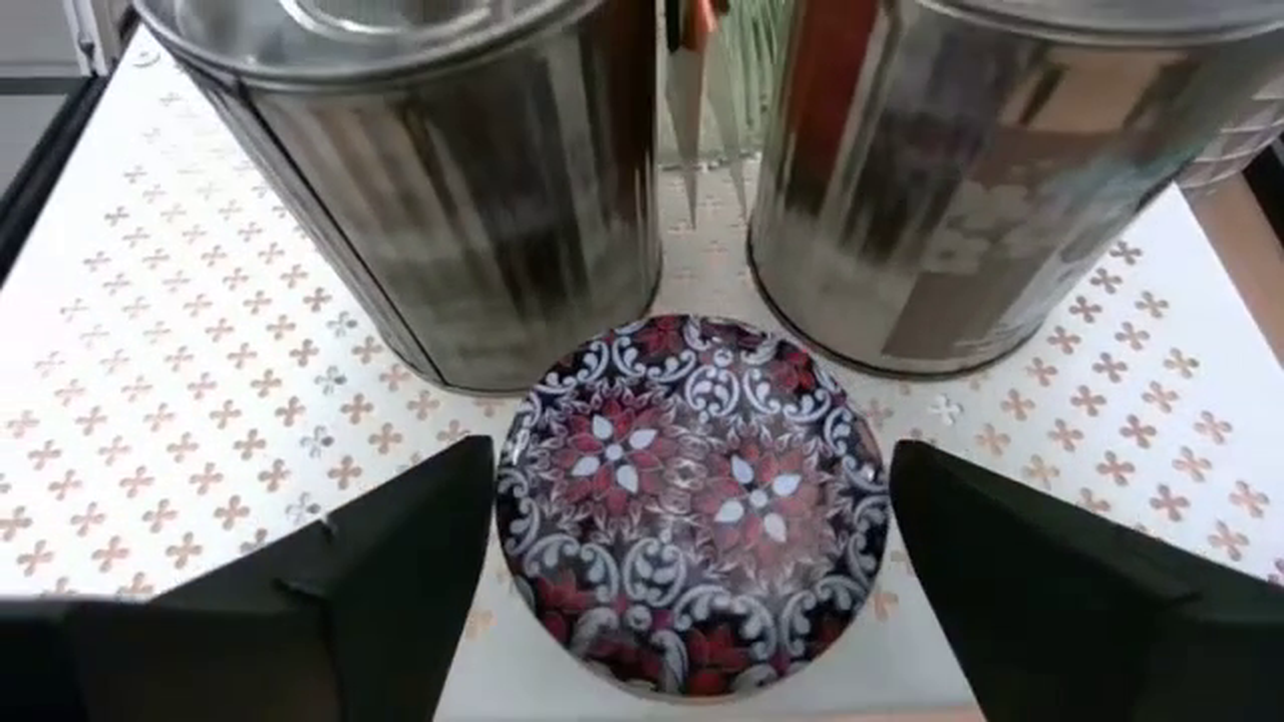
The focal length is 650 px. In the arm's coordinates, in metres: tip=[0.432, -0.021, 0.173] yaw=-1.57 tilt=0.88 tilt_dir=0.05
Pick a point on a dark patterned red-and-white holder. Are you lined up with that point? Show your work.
Dark patterned red-and-white holder: pixel (691, 498)
Going straight down, the gripper lands at: (701, 471)
Offset right in the picture: about -0.002 m
Offset up in the picture: about -0.009 m
Picture right, in the arm's axes = (cos(yaw), sin(yaw)) = (cos(-1.57), sin(-1.57)) = (0.001, -1.000)
Picture up, in the arm's axes = (-sin(yaw), cos(yaw)) = (1.000, 0.001)
Move = offset right * picture right + offset up * picture up = -0.002 * (0.001, -1.000) + (-0.009) * (1.000, 0.001) = (-0.009, 0.002) m
Target = tip + move = (0.432, -0.021) + (-0.009, 0.002) = (0.423, -0.019) m
Length of the move = sqrt((-0.009)^2 + 0.002^2) = 0.009 m
Lined up (within 0.02 m)? 0.009 < 0.02, so yes
